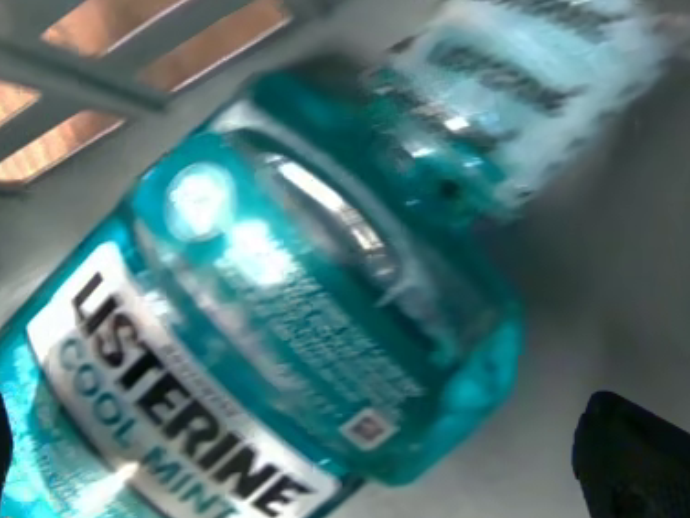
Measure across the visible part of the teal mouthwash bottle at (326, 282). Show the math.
Real size ≈ 6.6 cm
Opposite edges: (187, 139), (472, 431)
Apparent size = sqrt((472 - 187)^2 + (431 - 139)^2) = 408 px
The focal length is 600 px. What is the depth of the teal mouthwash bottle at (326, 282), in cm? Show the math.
Distance = focal length * real size / apparent size = 600 * 6.6 / 408 = 9.7 cm
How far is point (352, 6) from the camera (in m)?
0.117
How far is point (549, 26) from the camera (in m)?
0.086
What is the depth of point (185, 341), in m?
0.096
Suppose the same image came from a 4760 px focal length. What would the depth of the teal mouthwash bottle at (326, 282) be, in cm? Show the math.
Distance = focal length * real size / apparent size = 4760 * 6.6 / 408 = 77.0 cm
